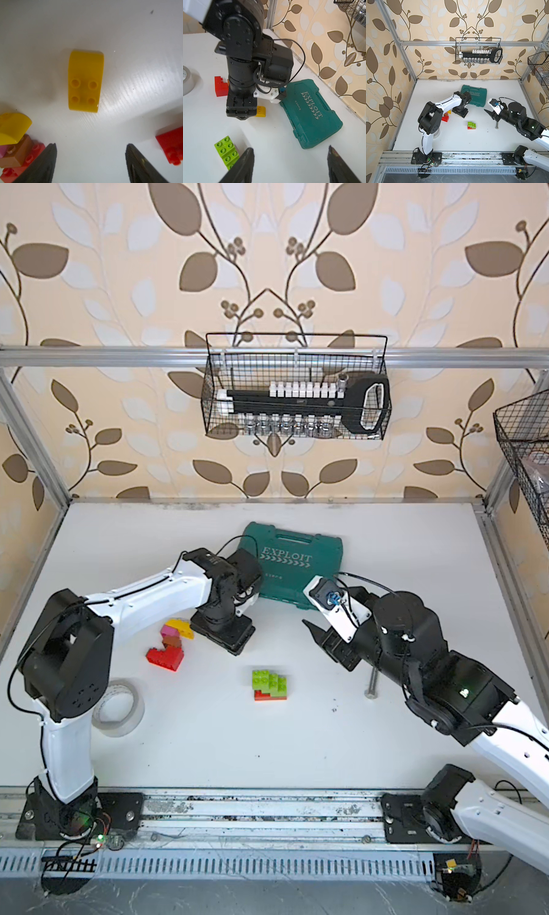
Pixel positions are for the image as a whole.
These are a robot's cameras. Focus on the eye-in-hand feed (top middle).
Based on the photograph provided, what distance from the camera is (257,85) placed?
0.902 ft

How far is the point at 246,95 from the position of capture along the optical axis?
282mm

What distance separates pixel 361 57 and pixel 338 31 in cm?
16.3

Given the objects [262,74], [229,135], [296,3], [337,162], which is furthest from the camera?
[296,3]

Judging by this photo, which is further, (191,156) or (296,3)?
(296,3)

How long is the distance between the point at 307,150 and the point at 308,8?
2.176 feet

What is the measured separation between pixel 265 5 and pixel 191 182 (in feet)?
2.854

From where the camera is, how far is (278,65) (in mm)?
218

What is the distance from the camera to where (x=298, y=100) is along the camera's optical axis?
433 millimetres

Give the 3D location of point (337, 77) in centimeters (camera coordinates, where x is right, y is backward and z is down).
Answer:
(35.0, -57.5, -6.9)

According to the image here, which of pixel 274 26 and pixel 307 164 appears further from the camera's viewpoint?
pixel 274 26

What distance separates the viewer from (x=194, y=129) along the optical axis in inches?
14.17

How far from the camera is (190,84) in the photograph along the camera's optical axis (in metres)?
0.418

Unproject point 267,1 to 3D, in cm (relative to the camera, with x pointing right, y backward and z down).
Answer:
(-3.8, -74.4, -54.7)

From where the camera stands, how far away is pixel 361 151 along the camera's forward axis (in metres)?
0.412

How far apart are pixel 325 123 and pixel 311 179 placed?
0.171 metres

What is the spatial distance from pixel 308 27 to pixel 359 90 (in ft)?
1.388

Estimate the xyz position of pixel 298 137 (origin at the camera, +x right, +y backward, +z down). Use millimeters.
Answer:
(84, -371, 145)

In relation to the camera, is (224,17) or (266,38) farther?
(266,38)

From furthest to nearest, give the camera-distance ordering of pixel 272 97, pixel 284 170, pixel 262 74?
pixel 284 170 > pixel 272 97 > pixel 262 74

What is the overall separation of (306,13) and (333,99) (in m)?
0.472

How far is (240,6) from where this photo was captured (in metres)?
0.154

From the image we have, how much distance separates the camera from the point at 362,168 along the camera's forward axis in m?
0.373
